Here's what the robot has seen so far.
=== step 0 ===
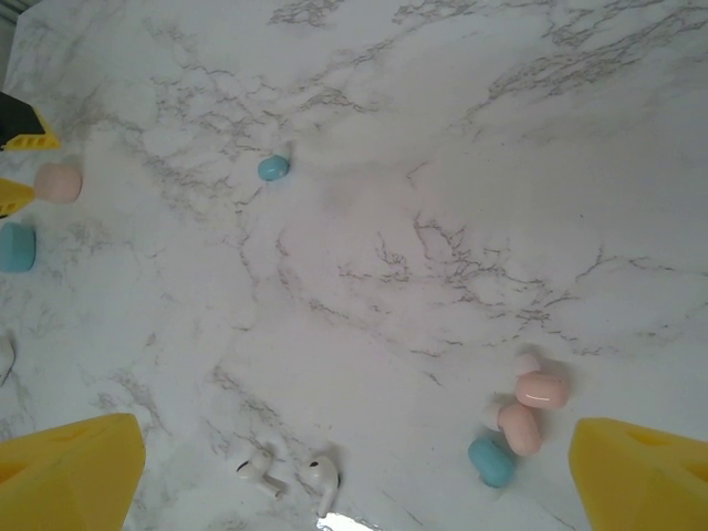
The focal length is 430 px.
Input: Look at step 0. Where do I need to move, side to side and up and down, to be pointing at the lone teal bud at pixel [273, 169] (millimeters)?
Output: left by 57, up by 3
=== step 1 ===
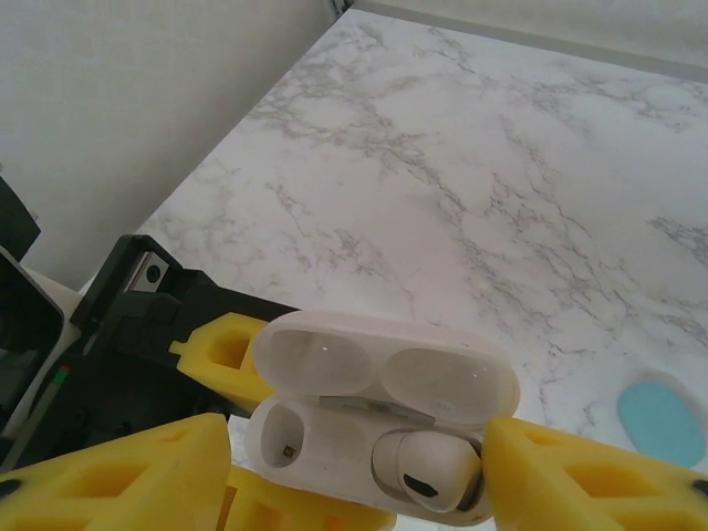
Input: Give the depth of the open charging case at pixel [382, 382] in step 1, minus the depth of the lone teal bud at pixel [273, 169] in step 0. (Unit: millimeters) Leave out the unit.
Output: -195
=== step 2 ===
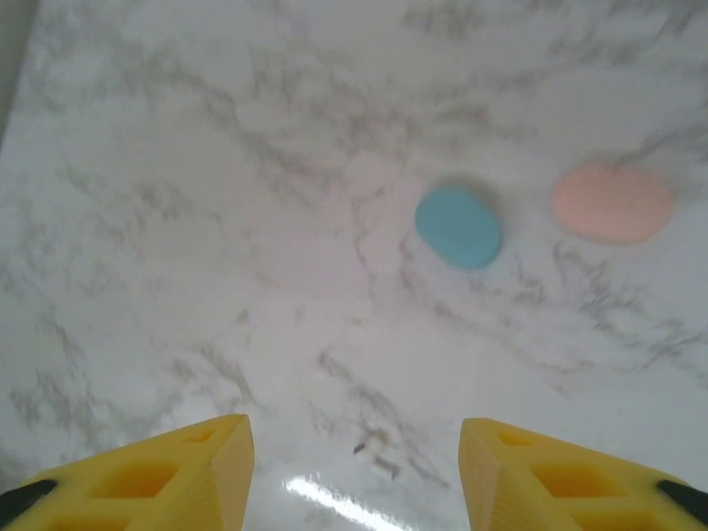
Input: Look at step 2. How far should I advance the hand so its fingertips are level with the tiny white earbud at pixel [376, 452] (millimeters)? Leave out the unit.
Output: 144
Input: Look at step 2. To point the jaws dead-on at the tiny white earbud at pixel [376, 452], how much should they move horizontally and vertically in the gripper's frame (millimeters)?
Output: right by 13, down by 176
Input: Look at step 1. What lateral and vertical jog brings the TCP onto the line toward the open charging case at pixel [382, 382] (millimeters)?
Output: right by 5, up by 7
